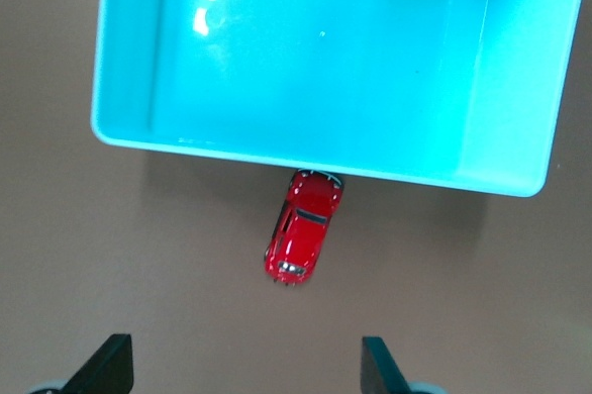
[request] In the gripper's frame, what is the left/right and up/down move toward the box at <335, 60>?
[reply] 6.5 cm right / 16.4 cm up
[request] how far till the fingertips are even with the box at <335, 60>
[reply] about 20.1 cm
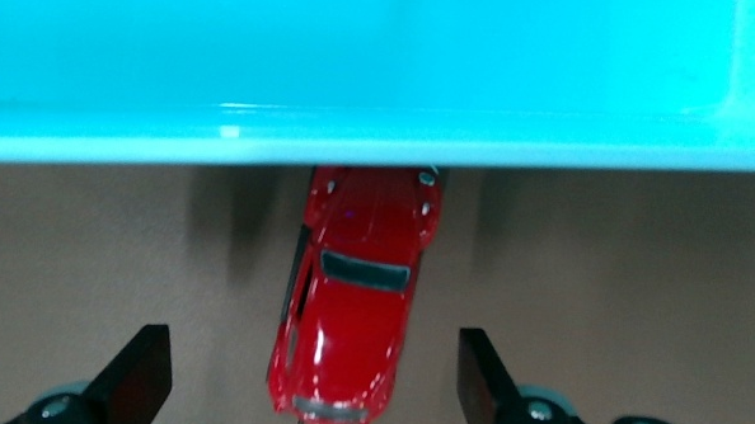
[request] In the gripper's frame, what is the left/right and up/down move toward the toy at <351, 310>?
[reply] 1.1 cm right / 1.8 cm up
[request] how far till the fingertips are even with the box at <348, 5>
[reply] about 2.0 cm
